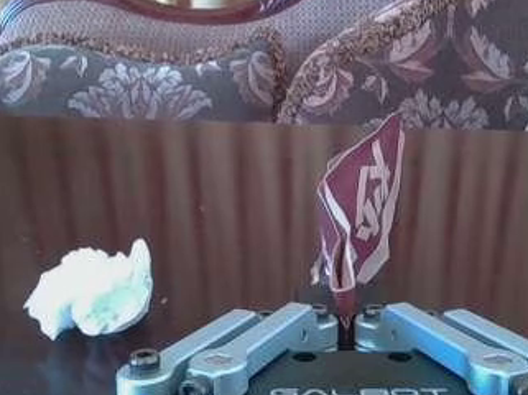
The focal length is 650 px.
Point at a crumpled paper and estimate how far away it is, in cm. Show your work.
Pixel: (91, 288)
Edge pixels: (26, 301), (151, 282)
Apparent size = sqrt((151 - 26)^2 + (301 - 282)^2) = 126 px
Physical size: about 4.7 cm
Depth = focal length * physical size / apparent size = 650 * 4.7 / 126 = 24.2 cm
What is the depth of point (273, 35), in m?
1.491
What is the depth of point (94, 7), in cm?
163.3
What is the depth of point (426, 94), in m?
1.347
